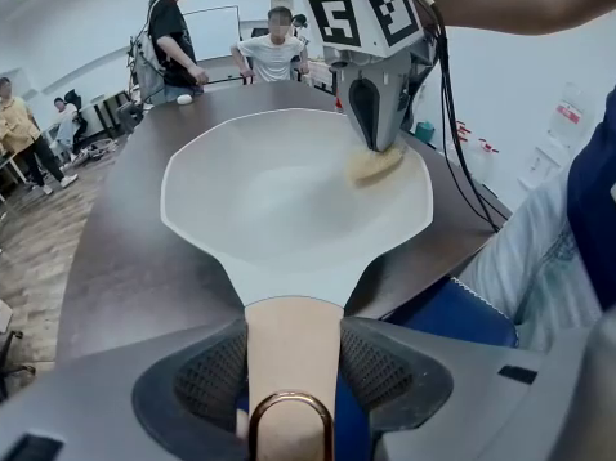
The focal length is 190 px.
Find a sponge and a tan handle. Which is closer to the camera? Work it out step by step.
Sponge: at (369, 166), depth ≈ 24.7 cm
Tan handle: at (294, 334), depth ≈ 8.4 cm
Comparison: 8.4 < 24.7
Answer: tan handle
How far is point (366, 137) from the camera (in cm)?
23.8
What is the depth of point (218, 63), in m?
3.197
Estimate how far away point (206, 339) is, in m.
0.061
